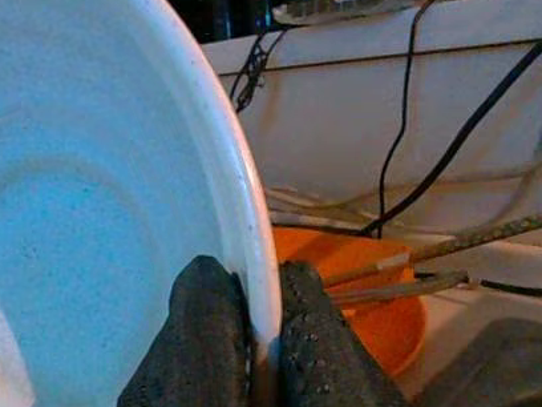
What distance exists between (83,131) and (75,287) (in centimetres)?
4.1

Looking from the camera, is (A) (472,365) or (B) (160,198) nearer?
(B) (160,198)

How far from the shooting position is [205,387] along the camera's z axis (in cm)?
6.2

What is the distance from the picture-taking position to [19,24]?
0.383 ft

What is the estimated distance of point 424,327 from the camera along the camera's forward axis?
15.11 inches

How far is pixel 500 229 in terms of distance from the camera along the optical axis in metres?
0.340

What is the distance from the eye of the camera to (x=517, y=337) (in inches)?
15.32

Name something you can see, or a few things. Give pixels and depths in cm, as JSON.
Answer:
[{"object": "orange bowl", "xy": [372, 305], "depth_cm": 36.4}]

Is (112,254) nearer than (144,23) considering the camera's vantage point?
No

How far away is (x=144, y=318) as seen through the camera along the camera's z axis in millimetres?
126

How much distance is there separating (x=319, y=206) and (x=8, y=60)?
449 mm

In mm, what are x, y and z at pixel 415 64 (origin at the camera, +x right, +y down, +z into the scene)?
(117, -114, 465)

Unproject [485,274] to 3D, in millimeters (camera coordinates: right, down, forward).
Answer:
(178, 61, 466)

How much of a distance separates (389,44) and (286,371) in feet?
1.460

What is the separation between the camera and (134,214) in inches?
4.94

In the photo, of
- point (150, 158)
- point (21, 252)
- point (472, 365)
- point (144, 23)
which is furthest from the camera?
point (472, 365)

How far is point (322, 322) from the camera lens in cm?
7.3

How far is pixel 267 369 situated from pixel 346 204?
46.9 cm
